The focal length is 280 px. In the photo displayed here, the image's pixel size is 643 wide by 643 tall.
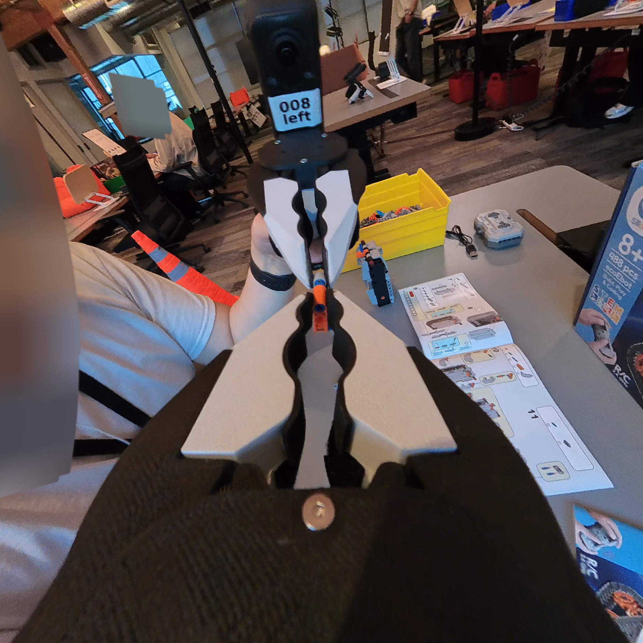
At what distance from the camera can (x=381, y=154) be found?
3189 millimetres

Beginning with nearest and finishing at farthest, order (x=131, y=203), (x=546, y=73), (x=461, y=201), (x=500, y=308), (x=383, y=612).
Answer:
1. (x=383, y=612)
2. (x=500, y=308)
3. (x=461, y=201)
4. (x=131, y=203)
5. (x=546, y=73)

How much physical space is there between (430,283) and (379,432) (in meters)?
0.522

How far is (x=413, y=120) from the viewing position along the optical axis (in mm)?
3734

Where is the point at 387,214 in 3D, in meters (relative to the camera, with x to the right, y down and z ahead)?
(0.163, -0.267, 0.685)

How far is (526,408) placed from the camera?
34.0 cm

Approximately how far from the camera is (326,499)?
0.173ft

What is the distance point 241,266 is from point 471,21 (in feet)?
13.026

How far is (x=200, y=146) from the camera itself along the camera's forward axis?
286.7 cm

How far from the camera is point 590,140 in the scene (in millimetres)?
2067

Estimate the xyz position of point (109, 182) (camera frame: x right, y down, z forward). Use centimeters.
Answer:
(-220.1, -143.9, 286.6)

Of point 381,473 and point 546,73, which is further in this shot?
point 546,73

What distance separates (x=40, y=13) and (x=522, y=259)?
26.549ft

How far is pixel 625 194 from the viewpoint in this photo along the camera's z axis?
263mm

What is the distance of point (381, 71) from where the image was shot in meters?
2.001

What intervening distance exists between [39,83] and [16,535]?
8043mm

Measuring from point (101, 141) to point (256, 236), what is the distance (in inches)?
167.29

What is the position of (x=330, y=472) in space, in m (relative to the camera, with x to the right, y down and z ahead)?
(0.012, 0.194, 0.361)

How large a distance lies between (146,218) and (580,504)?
2676 millimetres

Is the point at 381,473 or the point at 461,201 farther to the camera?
the point at 461,201

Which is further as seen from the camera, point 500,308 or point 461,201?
point 461,201

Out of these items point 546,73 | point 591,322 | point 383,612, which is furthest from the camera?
point 546,73

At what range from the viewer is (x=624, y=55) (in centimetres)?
217.1
